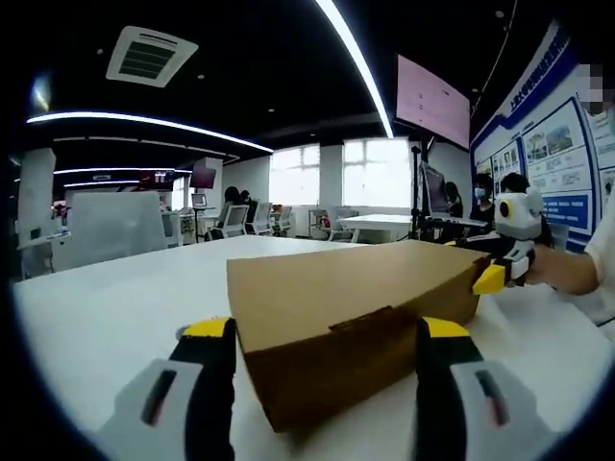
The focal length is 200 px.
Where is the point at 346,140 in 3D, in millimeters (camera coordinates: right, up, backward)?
(659, 2422, -4907)

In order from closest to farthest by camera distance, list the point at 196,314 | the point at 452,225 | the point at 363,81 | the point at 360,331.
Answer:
1. the point at 360,331
2. the point at 196,314
3. the point at 452,225
4. the point at 363,81

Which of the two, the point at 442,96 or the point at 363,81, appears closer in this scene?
the point at 442,96

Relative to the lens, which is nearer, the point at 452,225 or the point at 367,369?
the point at 367,369

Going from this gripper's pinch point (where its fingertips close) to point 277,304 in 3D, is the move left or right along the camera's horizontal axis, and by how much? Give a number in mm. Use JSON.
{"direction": "left", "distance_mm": 23}

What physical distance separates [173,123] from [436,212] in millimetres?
4133

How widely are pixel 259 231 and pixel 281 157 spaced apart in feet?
10.251

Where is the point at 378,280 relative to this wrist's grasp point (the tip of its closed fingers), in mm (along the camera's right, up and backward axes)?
(46, 14, -22)

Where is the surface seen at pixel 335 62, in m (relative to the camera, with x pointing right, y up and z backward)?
(0.192, 2.255, -1.975)

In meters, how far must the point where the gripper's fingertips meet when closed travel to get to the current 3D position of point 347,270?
0.058

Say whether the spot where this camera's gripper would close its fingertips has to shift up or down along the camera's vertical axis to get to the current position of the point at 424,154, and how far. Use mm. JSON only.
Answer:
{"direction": "up", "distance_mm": 454}

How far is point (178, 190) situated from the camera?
4.793 m

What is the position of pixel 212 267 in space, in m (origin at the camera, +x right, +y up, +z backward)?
(-0.262, -0.083, -0.434)

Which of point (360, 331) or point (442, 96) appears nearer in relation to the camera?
point (360, 331)

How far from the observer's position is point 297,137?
15.823ft

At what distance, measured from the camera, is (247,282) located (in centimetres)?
14.1

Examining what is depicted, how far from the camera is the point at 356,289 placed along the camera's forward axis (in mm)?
132

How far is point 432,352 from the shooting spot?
0.069m

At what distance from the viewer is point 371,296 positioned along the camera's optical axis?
0.121m

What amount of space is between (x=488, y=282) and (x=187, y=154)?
639.7 cm

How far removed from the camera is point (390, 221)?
197.6 cm

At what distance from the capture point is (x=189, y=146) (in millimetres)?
4169

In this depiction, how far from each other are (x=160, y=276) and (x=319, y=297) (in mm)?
422

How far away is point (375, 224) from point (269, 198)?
4.189 metres

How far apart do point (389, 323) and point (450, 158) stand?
16.784 ft

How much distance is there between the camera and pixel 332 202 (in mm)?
5224

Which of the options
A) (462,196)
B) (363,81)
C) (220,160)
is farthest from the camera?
(220,160)
